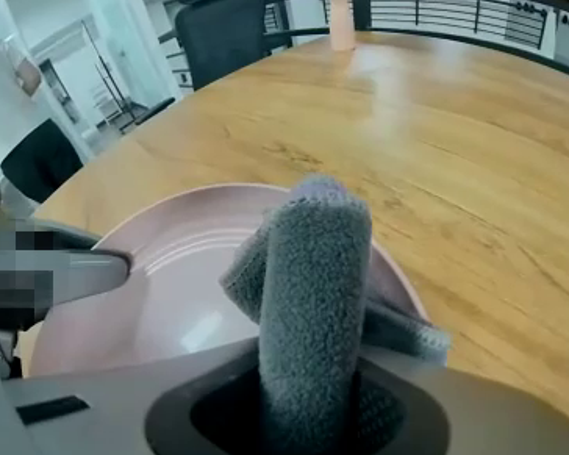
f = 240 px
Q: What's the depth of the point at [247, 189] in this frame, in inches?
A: 6.5
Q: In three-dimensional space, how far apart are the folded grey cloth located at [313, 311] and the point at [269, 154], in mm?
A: 206
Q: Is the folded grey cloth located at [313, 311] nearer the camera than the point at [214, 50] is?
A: Yes
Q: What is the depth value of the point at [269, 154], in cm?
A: 24.3
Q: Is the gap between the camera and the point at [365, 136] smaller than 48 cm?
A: Yes
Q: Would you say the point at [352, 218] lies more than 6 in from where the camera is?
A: No
